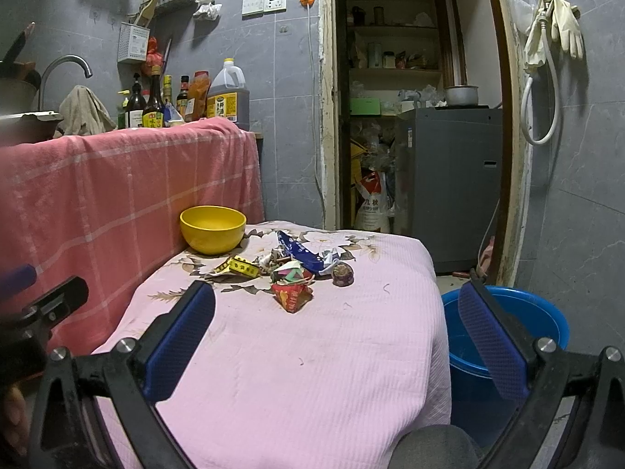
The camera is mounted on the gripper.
### Which of the red wrapper or the yellow bowl at <200, 229> would leave more free room in a box after being packed?
a. the yellow bowl
b. the red wrapper
b

### Should the robot plan a narrower path for the red wrapper than for the yellow bowl at <200, 229>?
a. no
b. yes
b

### With col = 1 - int(2 * x / width), which index would the pink checked cloth at <93, 207> get, column 1 or column 0?
a. column 1
b. column 0
a

### Would the yellow bowl at <200, 229> get closer to the centre if the camera's view shifted right?
a. yes
b. no
b

